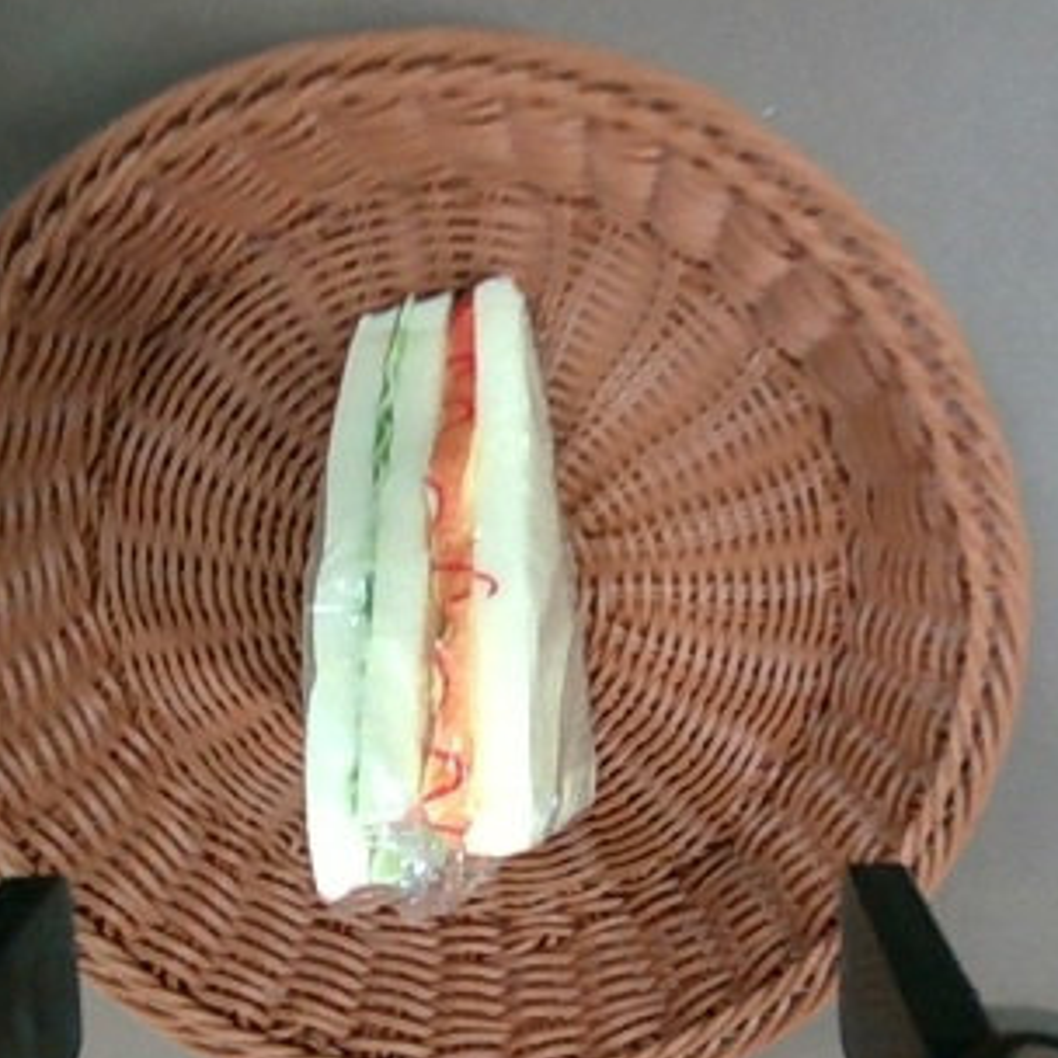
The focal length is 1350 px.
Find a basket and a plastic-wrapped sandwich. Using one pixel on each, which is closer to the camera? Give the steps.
Basket: at (788, 499), depth ~ 37.4 cm
Plastic-wrapped sandwich: at (450, 718), depth ~ 28.8 cm
Compare the depths: 28.8 < 37.4
Closer: plastic-wrapped sandwich
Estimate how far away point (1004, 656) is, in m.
0.338
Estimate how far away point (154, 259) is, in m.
0.349
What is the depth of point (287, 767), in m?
0.396
